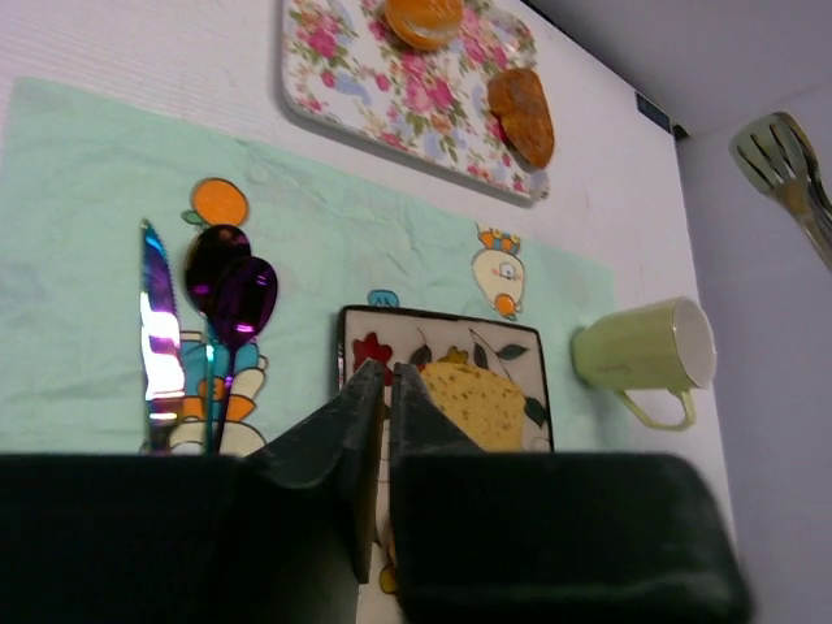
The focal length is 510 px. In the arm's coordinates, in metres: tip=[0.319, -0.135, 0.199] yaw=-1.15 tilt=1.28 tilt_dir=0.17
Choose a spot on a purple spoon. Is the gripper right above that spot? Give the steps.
Purple spoon: pixel (243, 299)
Where the gripper would land: (189, 421)
Error right in the picture ≈ 0.014 m
Error up in the picture ≈ 0.068 m
Picture right, in the arm's axes = (cos(yaw), sin(yaw)) = (cos(-1.15), sin(-1.15)) = (0.408, -0.913)
Picture up, in the arm's axes = (-sin(yaw), cos(yaw)) = (0.913, 0.408)
Move = error right · picture right + error up · picture up = 0.014 · (0.408, -0.913) + 0.068 · (0.913, 0.408) = (0.068, 0.015) m
New position = tip + move = (0.319, -0.135) + (0.068, 0.015) = (0.387, -0.120) m
Length of the move = √(0.068² + 0.015²) = 0.070 m
Lined up (within 0.02 m)? 0.070 ≥ 0.02, so no
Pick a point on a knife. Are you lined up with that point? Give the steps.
Knife: pixel (157, 304)
Where the gripper would land: (189, 421)
Error right in the picture ≈ -0.026 m
Error up in the picture ≈ 0.062 m
Picture right, in the arm's axes = (cos(yaw), sin(yaw)) = (cos(-1.15), sin(-1.15)) = (0.408, -0.913)
Picture up, in the arm's axes = (-sin(yaw), cos(yaw)) = (0.913, 0.408)
Move = error right · picture right + error up · picture up = -0.026 · (0.408, -0.913) + 0.062 · (0.913, 0.408) = (0.046, 0.049) m
New position = tip + move = (0.319, -0.135) + (0.046, 0.049) = (0.365, -0.086) m
Length of the move = √(0.046² + 0.049²) = 0.067 m
Lined up (within 0.02 m)? 0.067 ≥ 0.02, so no
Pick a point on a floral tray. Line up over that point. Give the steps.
Floral tray: pixel (354, 78)
Where the gripper would land: (189, 421)
Error right in the picture ≈ 0.086 m
Error up in the picture ≈ 0.273 m
Picture right, in the arm's axes = (cos(yaw), sin(yaw)) = (cos(-1.15), sin(-1.15)) = (0.408, -0.913)
Picture up, in the arm's axes = (-sin(yaw), cos(yaw)) = (0.913, 0.408)
Move = error right · picture right + error up · picture up = 0.086 · (0.408, -0.913) + 0.273 · (0.913, 0.408) = (0.284, 0.033) m
New position = tip + move = (0.319, -0.135) + (0.284, 0.033) = (0.603, -0.102) m
Length of the move = √(0.284² + 0.033²) = 0.286 m
Already lined up (within 0.02 m)? 0.286 ≥ 0.02, so no
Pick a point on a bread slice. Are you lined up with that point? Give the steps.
Bread slice: pixel (477, 399)
Where the gripper would land: (189, 421)
Error right in the picture ≈ 0.194 m
Error up in the picture ≈ 0.027 m
Picture right, in the arm's axes = (cos(yaw), sin(yaw)) = (cos(-1.15), sin(-1.15)) = (0.408, -0.913)
Picture up, in the arm's axes = (-sin(yaw), cos(yaw)) = (0.913, 0.408)
Move = error right · picture right + error up · picture up = 0.194 · (0.408, -0.913) + 0.027 · (0.913, 0.408) = (0.104, -0.166) m
New position = tip + move = (0.319, -0.135) + (0.104, -0.166) = (0.423, -0.301) m
Length of the move = √(0.104² + (-0.166)²) = 0.196 m
Lined up (within 0.02 m)? 0.196 ≥ 0.02, so no
